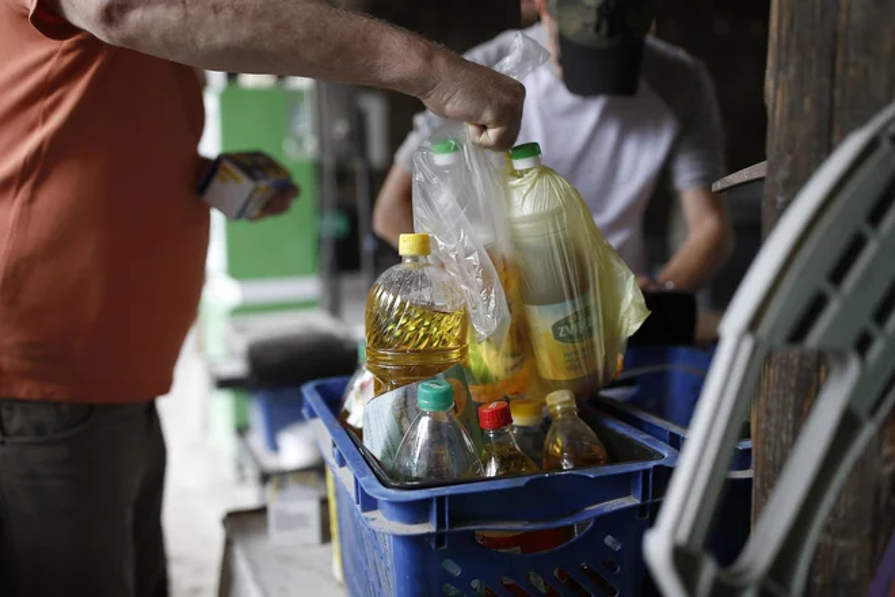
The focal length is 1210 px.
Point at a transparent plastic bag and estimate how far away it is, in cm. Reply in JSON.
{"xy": [476, 239], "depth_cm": 108.9}
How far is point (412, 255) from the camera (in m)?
1.096
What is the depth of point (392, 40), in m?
1.012
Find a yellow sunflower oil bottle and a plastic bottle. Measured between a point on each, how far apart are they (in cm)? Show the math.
Yellow sunflower oil bottle: at (414, 320), depth ≈ 111.5 cm
Plastic bottle: at (511, 345), depth ≈ 110.1 cm
Difference across the image ≈ 9.2 cm
Depth difference = 111.5 - 110.1 = 1.4 cm
Total distance = sqrt(difference across the image^2 + depth difference^2) = sqrt(9.2^2 + 1.4^2) = 9.3 cm
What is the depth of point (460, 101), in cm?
103.1
